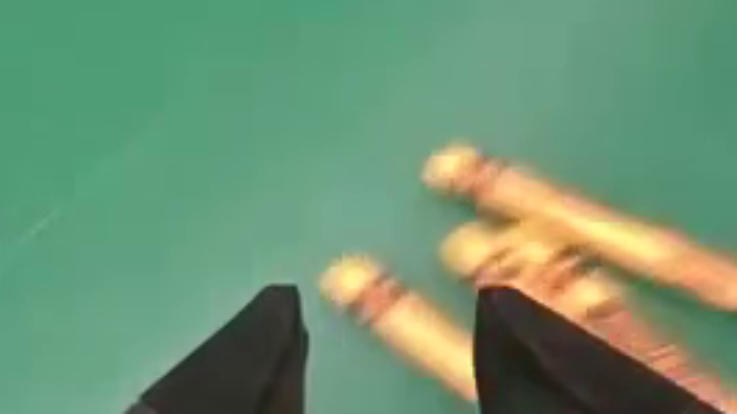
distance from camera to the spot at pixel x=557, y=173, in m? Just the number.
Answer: 0.20
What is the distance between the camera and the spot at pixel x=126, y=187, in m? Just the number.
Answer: 0.20
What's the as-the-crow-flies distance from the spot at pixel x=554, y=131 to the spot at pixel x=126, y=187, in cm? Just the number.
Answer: 10
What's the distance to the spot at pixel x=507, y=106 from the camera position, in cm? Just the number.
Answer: 20
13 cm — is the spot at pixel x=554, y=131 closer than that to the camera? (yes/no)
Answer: no
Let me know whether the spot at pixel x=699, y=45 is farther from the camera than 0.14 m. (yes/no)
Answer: yes
